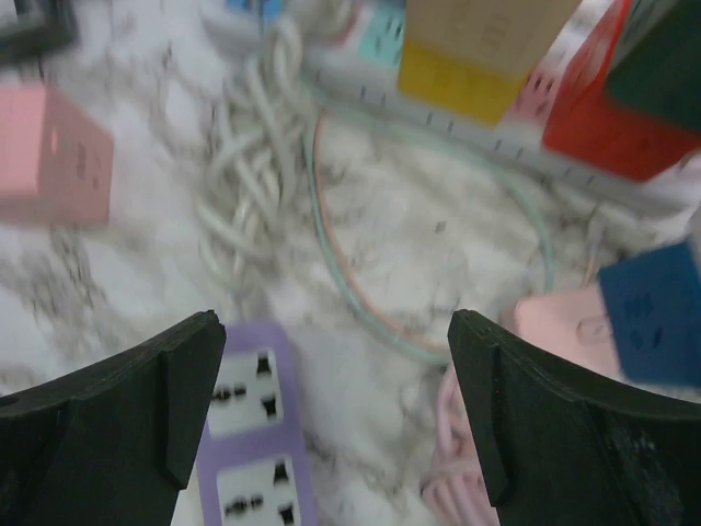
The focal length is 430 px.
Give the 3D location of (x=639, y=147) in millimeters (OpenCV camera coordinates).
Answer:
(130, -54, 194)

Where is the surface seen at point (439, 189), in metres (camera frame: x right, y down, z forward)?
(0.052, -0.046, 0.259)

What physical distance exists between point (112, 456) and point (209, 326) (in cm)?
5.9

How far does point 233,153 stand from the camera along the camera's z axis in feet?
0.700

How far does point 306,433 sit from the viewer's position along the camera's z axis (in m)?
0.236

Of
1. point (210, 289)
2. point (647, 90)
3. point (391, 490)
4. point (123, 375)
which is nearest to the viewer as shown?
point (123, 375)

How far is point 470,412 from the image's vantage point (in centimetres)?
13.3

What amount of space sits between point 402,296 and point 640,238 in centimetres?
14.5

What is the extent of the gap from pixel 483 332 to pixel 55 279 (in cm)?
25.4

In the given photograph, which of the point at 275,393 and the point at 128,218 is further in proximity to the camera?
the point at 128,218

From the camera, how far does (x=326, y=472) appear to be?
23.2 centimetres

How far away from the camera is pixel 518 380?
0.308 ft

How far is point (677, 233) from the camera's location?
0.821 ft

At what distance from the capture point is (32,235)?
0.260 meters

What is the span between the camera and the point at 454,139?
0.854 feet

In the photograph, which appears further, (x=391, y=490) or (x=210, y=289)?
(x=210, y=289)
